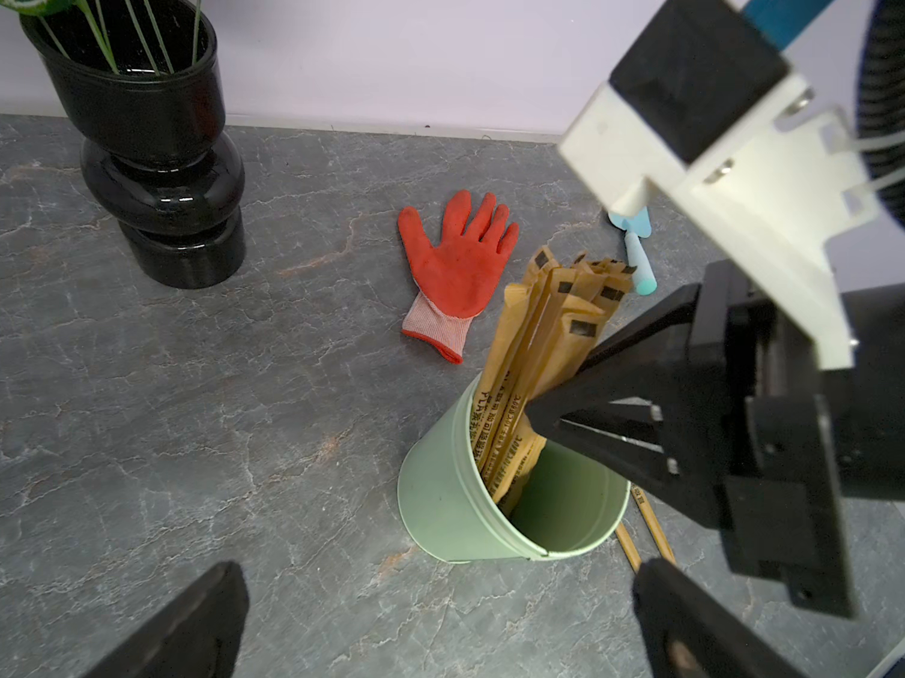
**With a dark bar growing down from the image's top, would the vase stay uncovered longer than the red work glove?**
no

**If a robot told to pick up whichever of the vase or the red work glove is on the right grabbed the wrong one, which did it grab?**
the vase

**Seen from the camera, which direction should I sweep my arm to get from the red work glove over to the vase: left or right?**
left

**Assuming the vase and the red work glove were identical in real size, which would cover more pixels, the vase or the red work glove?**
the vase

